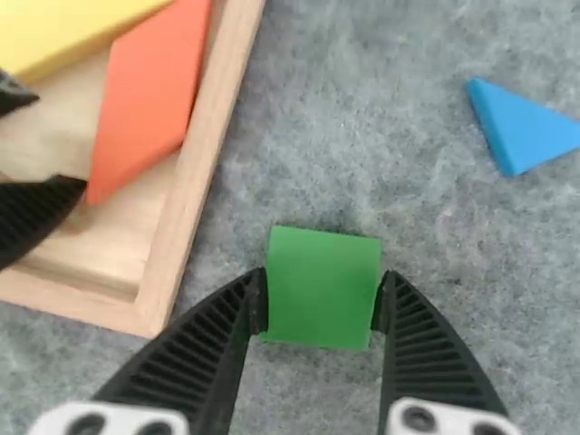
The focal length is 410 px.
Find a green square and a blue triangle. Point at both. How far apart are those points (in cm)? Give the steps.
Green square: at (322, 263), depth ~ 12.9 cm
Blue triangle: at (526, 130), depth ~ 13.6 cm
Gap across the image ~ 8.0 cm
Depth gap = 13.6 - 12.9 = 0.7 cm
Straight-line distance = sqrt(gap across the image**2 + depth gap**2) = sqrt(8.0**2 + 0.7**2) = 8.0 cm
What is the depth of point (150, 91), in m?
0.126
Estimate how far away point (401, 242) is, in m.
0.141
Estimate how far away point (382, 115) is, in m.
0.141
